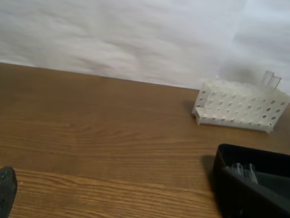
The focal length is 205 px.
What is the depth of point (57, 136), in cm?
37.7
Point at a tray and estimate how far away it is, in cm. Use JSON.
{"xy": [232, 193], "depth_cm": 8.2}
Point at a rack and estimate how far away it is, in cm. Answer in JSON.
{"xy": [239, 105], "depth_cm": 45.0}
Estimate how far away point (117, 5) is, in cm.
53.4
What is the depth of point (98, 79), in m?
0.611
